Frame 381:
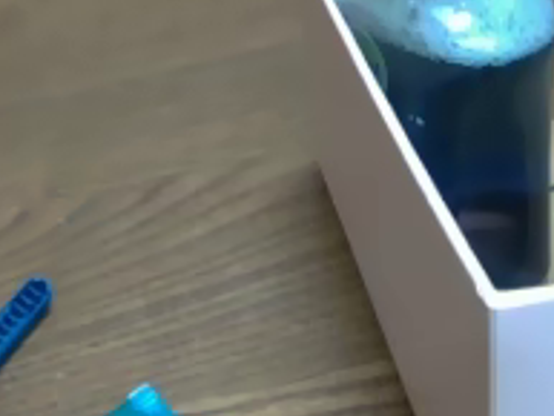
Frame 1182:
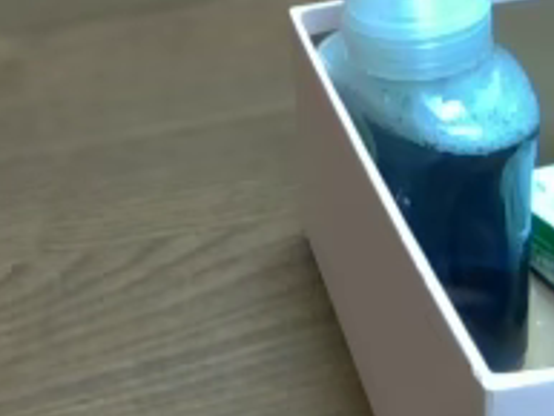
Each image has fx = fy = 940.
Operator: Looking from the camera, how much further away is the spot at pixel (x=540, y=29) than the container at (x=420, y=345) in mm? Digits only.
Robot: 124
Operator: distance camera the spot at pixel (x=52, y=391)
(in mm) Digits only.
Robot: 333
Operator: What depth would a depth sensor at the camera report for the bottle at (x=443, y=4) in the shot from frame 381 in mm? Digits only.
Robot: 256
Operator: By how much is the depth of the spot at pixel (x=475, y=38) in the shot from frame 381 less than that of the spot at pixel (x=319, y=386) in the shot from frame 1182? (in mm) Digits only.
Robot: 72
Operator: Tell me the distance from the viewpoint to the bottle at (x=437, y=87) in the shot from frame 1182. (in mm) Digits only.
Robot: 273
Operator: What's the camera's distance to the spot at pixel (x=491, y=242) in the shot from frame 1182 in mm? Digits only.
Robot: 295
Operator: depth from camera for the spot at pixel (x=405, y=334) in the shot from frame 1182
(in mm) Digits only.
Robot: 245
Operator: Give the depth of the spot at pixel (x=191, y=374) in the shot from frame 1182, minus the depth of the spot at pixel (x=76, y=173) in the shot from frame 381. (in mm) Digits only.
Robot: -63
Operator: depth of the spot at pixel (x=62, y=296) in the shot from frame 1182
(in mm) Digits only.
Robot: 374
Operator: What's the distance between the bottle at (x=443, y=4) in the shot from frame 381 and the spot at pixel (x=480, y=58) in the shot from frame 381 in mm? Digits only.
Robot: 17
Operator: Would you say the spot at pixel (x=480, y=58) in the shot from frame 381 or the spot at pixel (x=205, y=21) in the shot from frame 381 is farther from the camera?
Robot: spot at pixel (x=205, y=21) in the shot from frame 381
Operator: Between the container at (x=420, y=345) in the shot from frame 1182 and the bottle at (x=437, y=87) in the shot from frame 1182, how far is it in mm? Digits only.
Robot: 79
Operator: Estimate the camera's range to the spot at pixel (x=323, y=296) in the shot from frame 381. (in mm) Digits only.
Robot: 326
